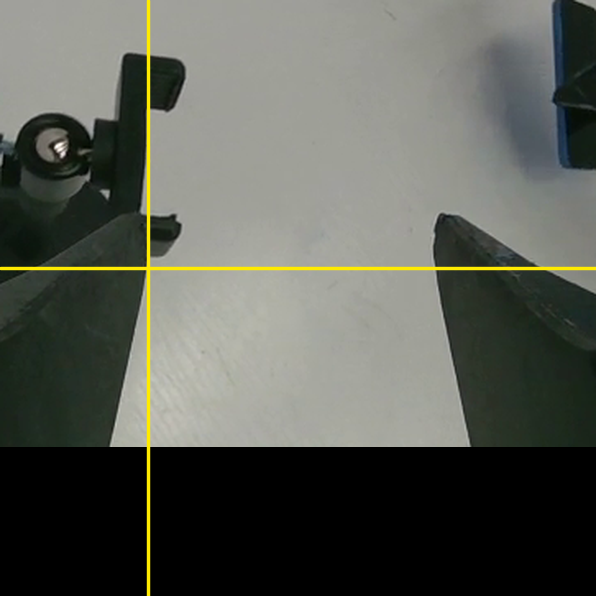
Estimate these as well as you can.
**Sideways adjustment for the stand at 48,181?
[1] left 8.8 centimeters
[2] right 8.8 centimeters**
[1]

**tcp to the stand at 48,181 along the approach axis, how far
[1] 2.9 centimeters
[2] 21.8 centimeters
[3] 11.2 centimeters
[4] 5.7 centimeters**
[4]

